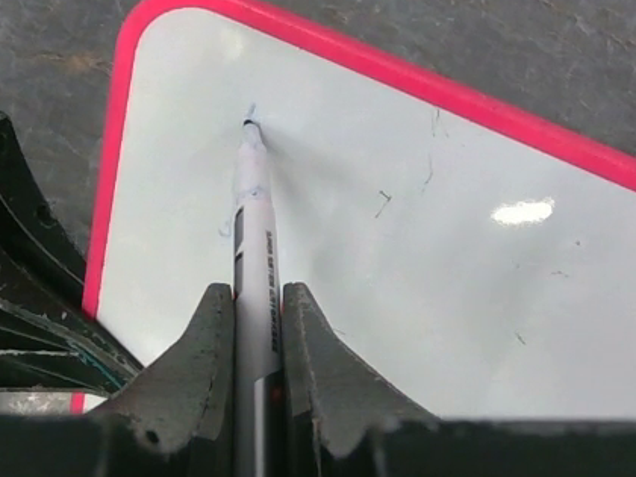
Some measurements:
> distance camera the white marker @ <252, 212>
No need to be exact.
The white marker @ <252, 212> appears at a camera distance of 15 centimeters.
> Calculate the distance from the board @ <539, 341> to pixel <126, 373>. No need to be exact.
The distance of the board @ <539, 341> from pixel <126, 373> is about 15 centimeters.
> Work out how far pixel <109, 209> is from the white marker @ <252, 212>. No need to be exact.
The white marker @ <252, 212> lies at a distance from pixel <109, 209> of about 7 centimeters.
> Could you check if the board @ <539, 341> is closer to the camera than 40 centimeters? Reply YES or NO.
YES
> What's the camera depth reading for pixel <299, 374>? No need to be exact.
The distance from the camera to pixel <299, 374> is 10 centimeters.
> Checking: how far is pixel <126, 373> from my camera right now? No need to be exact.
The camera sees pixel <126, 373> at a depth of 24 centimeters.
